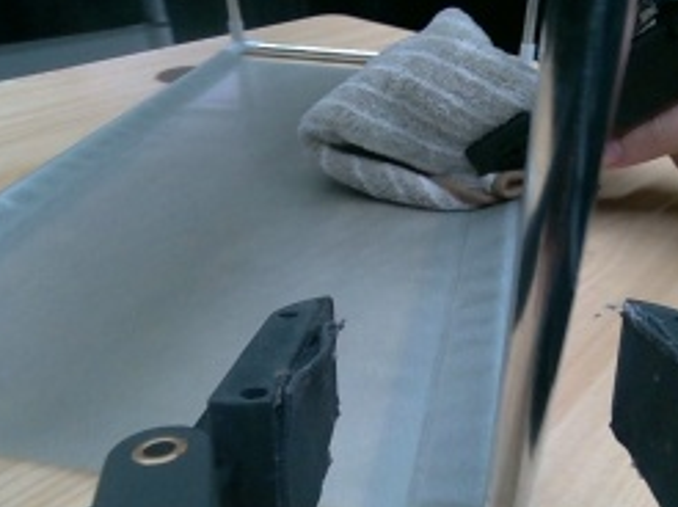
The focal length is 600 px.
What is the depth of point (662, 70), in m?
0.257
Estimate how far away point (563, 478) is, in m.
0.192
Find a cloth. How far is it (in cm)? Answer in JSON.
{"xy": [392, 125], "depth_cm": 31.3}
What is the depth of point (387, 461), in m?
0.194
